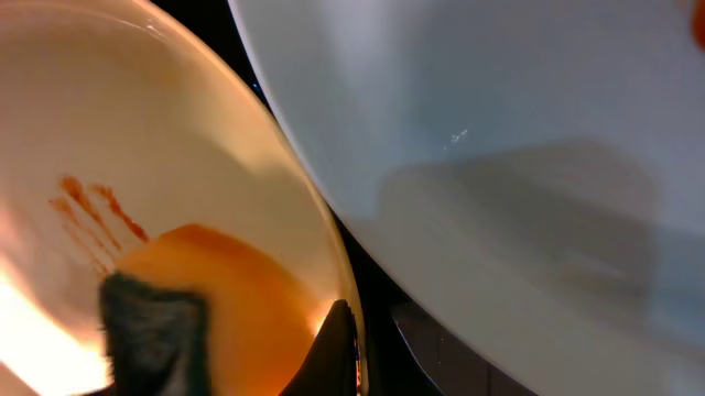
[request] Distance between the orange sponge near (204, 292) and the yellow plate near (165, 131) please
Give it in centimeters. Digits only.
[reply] 5
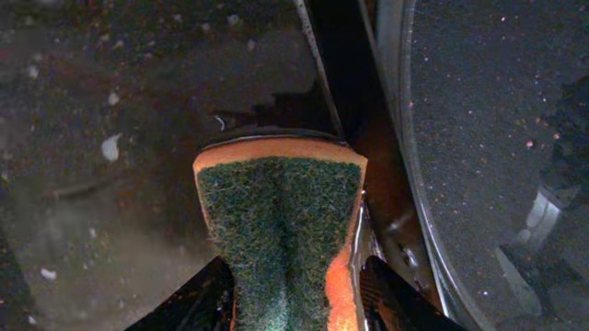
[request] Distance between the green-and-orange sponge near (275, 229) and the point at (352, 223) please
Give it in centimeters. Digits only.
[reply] 2
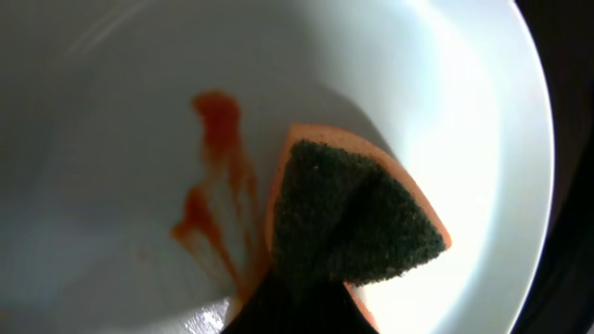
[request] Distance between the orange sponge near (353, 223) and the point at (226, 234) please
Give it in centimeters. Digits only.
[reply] 4
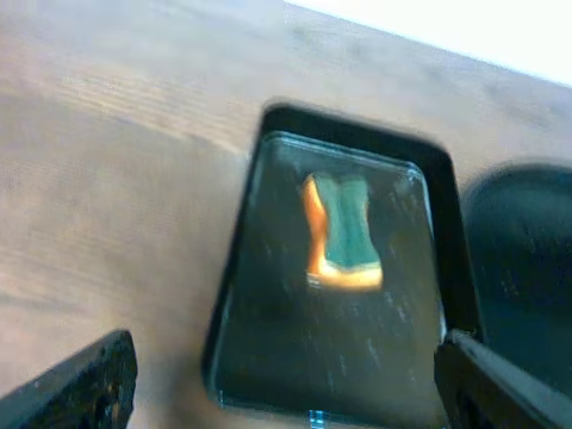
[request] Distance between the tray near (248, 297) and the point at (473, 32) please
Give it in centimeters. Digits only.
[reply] 54
